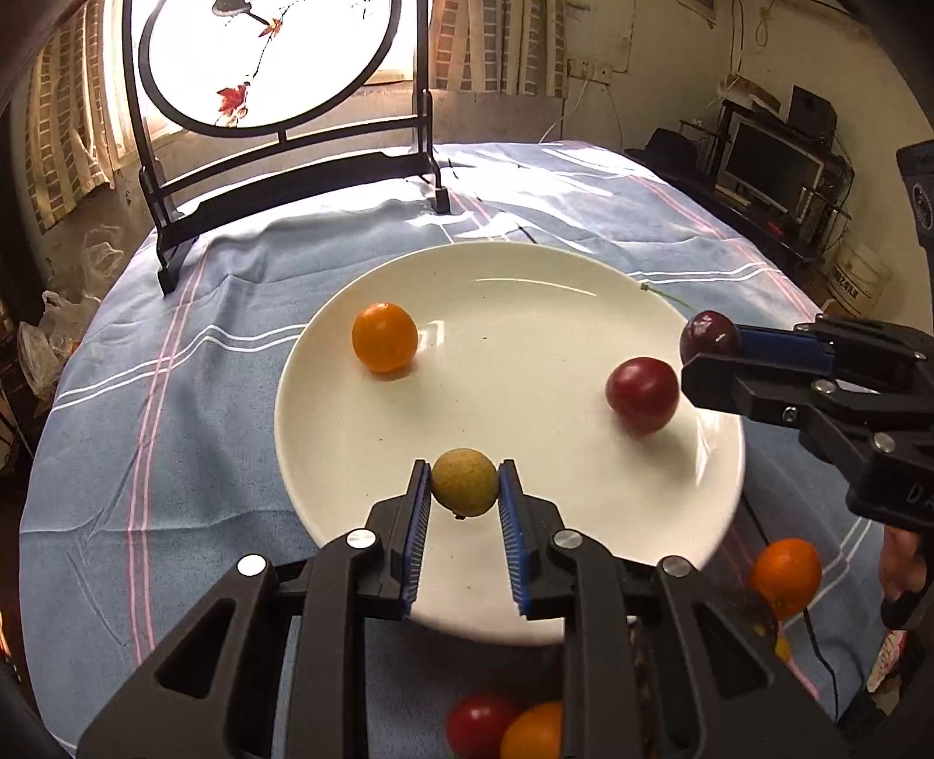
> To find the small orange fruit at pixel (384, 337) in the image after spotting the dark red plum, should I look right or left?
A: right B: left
B
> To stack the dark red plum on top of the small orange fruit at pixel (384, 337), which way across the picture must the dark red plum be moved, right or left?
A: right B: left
B
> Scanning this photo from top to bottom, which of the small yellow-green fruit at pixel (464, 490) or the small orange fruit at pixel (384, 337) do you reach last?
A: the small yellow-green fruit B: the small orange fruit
A
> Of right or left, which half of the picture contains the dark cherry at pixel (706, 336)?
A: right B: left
A
